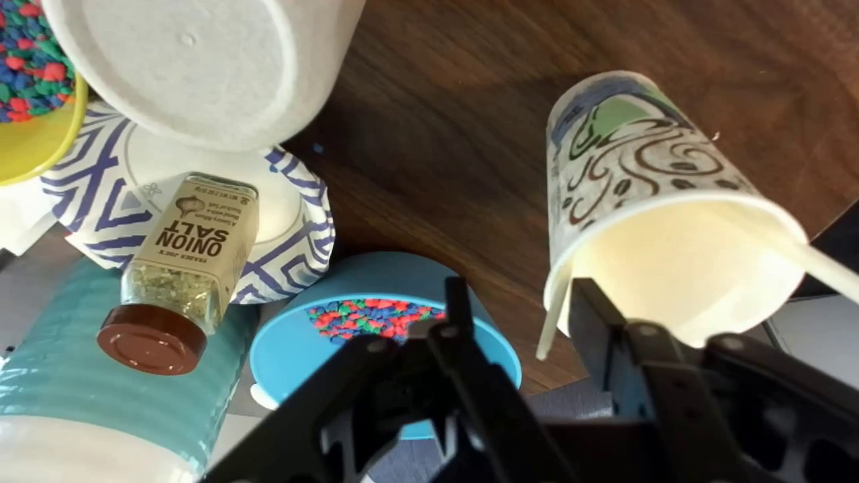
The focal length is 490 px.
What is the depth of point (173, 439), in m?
0.29
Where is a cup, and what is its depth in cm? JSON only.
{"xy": [644, 161], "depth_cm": 16.8}
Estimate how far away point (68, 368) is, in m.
0.28
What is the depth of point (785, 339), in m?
1.65
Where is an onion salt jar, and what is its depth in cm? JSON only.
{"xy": [190, 267], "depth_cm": 25.0}
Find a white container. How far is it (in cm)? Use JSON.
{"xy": [194, 60], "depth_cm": 14.1}
